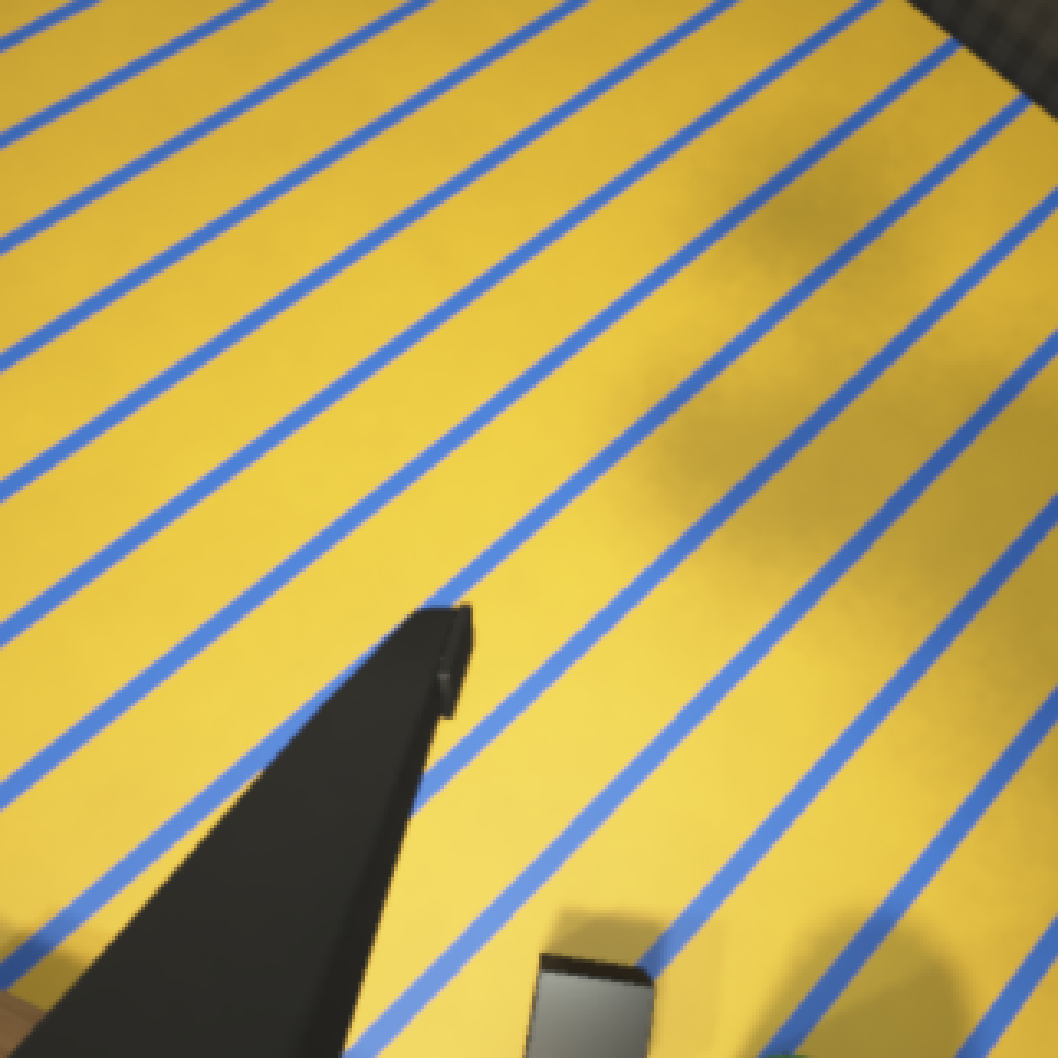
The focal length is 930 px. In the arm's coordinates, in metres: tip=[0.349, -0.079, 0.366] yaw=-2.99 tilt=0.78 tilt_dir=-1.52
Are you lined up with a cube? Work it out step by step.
Cube: pixel (586, 1039)
Spot straight below the gripper: (644, 753)
Offset right in the picture ≈ -0.023 m
Offset up in the picture ≈ -0.092 m
Picture right, in the arm's axes = (cos(yaw), sin(yaw)) = (cos(-2.99), sin(-2.99)) = (-0.989, -0.151)
Picture up, in the arm's axes = (-sin(yaw), cos(yaw)) = (0.151, -0.989)
Move = offset right × picture right + offset up × picture up = -0.023 × (-0.989, -0.151) + (-0.092) × (0.151, -0.989) = (0.009, 0.094) m
Goal = tip + move = (0.349, -0.079) + (0.009, 0.094) = (0.358, 0.015) m
Distance to move = √(0.009² + 0.094²) = 0.094 m
Lined up (within 0.02 m)? 0.094 ≥ 0.02, so no
